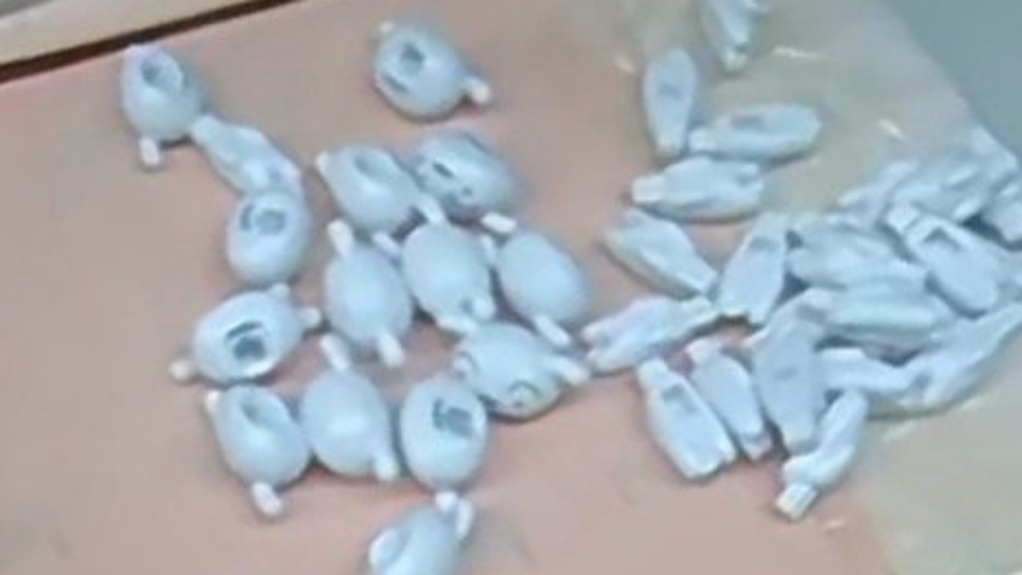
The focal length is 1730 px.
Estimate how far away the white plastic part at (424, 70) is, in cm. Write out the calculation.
Endpoints: (392, 21), (477, 106)
True size: about 2.8 cm
Apparent size = sqrt((477 - 392)^2 + (106 - 21)^2) = 120 px
Depth = focal length * true size / apparent size = 1730 * 2.8 / 120 = 40.4 cm
